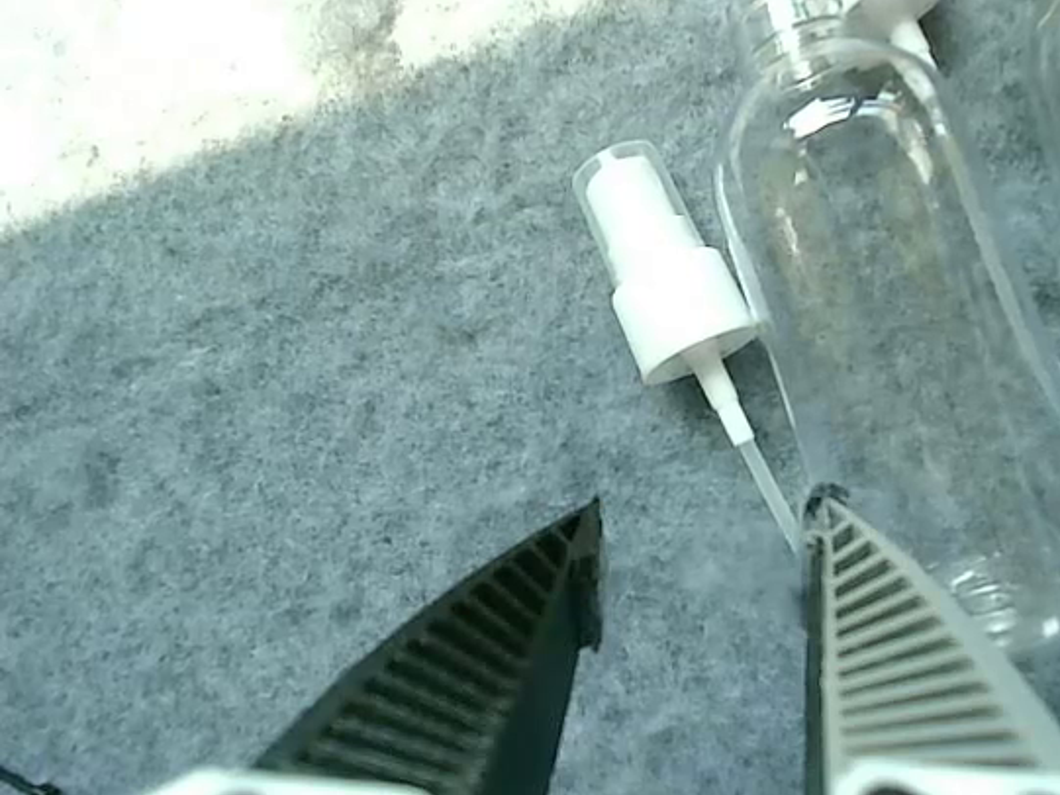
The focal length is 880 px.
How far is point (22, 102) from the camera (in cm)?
21.1
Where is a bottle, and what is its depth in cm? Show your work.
Location: (915, 365)
Endpoints: (773, 359), (1016, 270)
Apparent size = sqrt((1016 - 773)^2 + (359 - 270)^2) = 259 px
Actual size: about 4.5 cm
Depth = focal length * actual size / apparent size = 880 * 4.5 / 259 = 15.3 cm
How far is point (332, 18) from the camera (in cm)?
19.2
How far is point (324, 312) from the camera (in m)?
0.19
